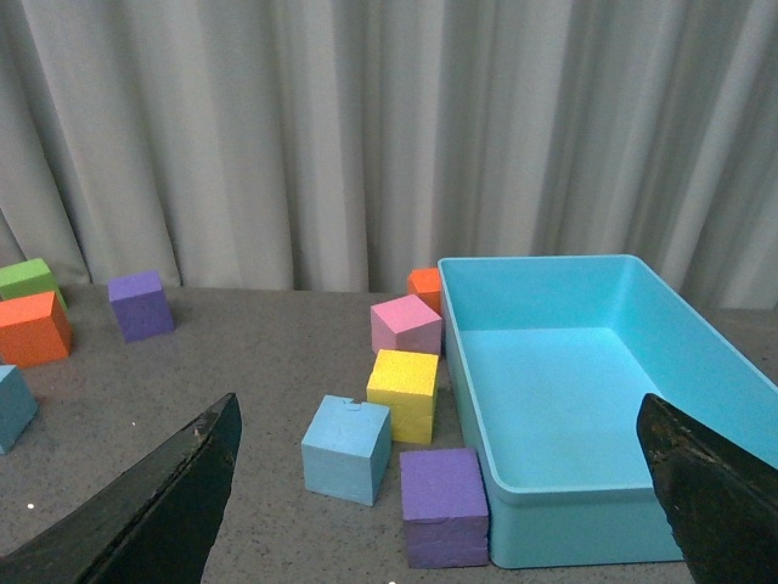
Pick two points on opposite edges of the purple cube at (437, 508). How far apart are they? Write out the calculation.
Physical span ≈ 5.8 cm
Edges: (402, 511), (486, 506)
Span in the image = sqrt((486 - 402)^2 + (511 - 506)^2) = 84 px
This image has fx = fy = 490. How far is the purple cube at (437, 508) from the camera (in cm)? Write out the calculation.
Distance from the camera = focal length * physical span / span in the image = 490 * 5.8 / 84 = 33.8 cm
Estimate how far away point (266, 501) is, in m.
0.406
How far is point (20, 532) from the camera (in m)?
0.382
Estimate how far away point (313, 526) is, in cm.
38.7
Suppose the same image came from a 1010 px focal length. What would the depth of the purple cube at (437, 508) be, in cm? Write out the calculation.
Distance from the camera = focal length * physical span / span in the image = 1010 * 5.8 / 84 = 69.7 cm
